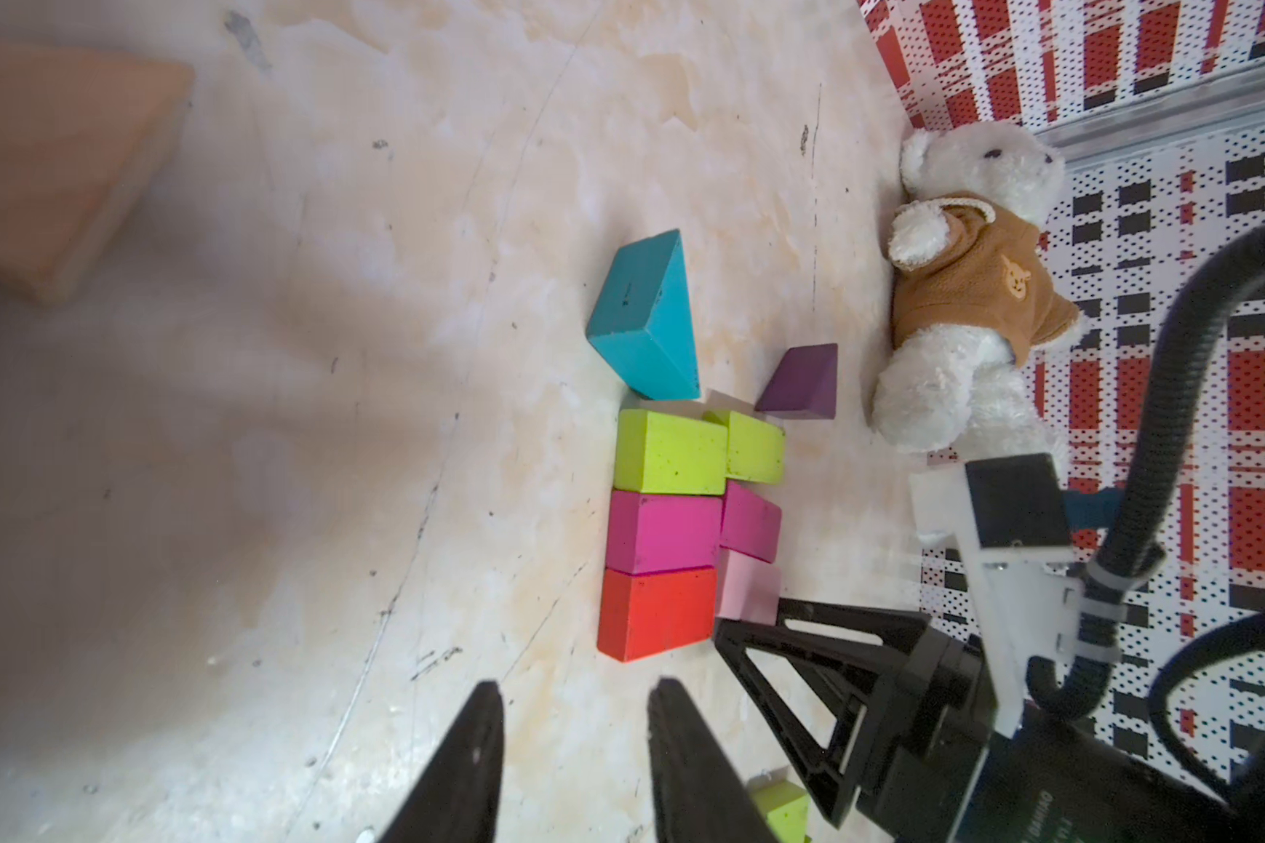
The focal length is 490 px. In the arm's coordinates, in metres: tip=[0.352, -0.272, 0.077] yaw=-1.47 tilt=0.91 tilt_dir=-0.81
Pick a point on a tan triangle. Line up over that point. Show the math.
Tan triangle: at (21, 140)
Where the gripper would land: (418, 628)
Gap right in the image ≈ -0.076 m
Gap up in the image ≈ 0.087 m
Image right, in the arm's axes = (cos(yaw), sin(yaw)) = (cos(-1.47), sin(-1.47)) = (0.101, -0.995)
Image up, in the arm's axes = (-sin(yaw), cos(yaw)) = (0.995, 0.101)
Move = gap right × image right + gap up × image up = -0.076 × (0.101, -0.995) + 0.087 × (0.995, 0.101) = (0.079, 0.084) m
New position = tip + move = (0.352, -0.272) + (0.079, 0.084) = (0.431, -0.188) m
Length of the move = √(0.079² + 0.084²) = 0.115 m
Lined up to begin with (within 0.02 m)? 0.115 ≥ 0.02, so no
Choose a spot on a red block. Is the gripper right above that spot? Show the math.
Red block: at (656, 609)
Where the gripper would land: (418, 628)
Gap right in the image ≈ 0.090 m
Gap up in the image ≈ -0.010 m, after correcting for the viewing angle (in raw pixels, the point is above the landing spot)
Image right, in the arm's axes = (cos(yaw), sin(yaw)) = (cos(-1.47), sin(-1.47)) = (0.101, -0.995)
Image up, in the arm's axes = (-sin(yaw), cos(yaw)) = (0.995, 0.101)
Move = gap right × image right + gap up × image up = 0.090 × (0.101, -0.995) + (-0.010) × (0.995, 0.101) = (-0.001, -0.091) m
New position = tip + move = (0.352, -0.272) + (-0.001, -0.091) = (0.351, -0.363) m
Length of the move = √((-0.001)² + (-0.091)²) = 0.091 m
Lined up (within 0.02 m)? 0.091 ≥ 0.02, so no
